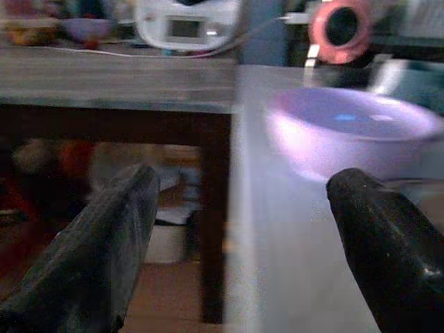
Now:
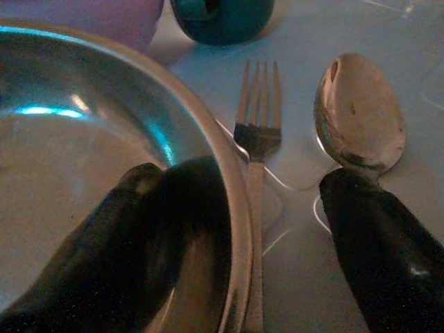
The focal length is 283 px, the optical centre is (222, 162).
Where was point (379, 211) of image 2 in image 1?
on the gripper
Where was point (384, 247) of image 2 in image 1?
on the gripper
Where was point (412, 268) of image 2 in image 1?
on the gripper
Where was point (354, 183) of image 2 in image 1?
on the gripper
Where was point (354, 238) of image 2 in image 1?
on the gripper
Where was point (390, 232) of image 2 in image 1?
on the gripper
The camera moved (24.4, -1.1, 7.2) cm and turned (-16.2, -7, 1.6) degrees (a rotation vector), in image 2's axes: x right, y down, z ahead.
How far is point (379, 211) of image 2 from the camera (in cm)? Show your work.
Match in image 1: it moves with the camera, so can't triangulate
Depth by eye ~ 6.9 cm
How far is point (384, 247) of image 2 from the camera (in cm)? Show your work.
Match in image 1: it moves with the camera, so can't triangulate
Depth by eye ~ 6.4 cm
